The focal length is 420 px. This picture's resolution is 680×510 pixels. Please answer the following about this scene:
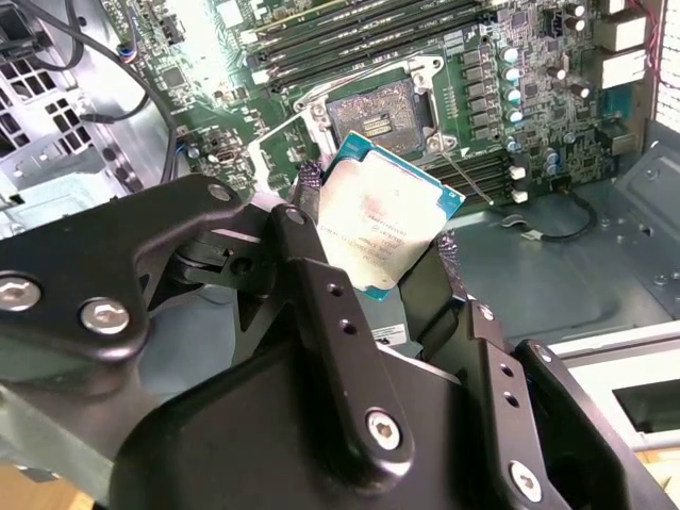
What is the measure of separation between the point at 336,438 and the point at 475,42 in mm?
272

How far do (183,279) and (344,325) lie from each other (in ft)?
0.143

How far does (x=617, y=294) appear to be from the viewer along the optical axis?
233mm

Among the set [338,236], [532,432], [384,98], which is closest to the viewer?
[532,432]

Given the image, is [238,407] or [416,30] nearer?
[238,407]

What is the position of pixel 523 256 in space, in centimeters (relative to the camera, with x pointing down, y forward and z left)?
(0.1, 28.5, -12.4)

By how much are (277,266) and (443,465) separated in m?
0.053

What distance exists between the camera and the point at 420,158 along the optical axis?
30.7cm

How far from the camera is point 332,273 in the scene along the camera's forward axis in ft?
0.300

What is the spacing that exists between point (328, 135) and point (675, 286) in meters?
0.222

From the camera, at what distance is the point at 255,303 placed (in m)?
0.109

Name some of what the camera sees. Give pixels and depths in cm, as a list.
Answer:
- cpu cover (280, 145): 30.6 cm

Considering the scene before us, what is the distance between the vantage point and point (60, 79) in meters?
0.293

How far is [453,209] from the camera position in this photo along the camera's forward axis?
14.3cm

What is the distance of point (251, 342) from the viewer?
0.098 m

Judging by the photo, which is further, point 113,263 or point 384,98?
point 384,98

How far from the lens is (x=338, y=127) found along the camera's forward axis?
0.294m

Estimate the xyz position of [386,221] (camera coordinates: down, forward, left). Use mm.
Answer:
(-11, 142, -16)
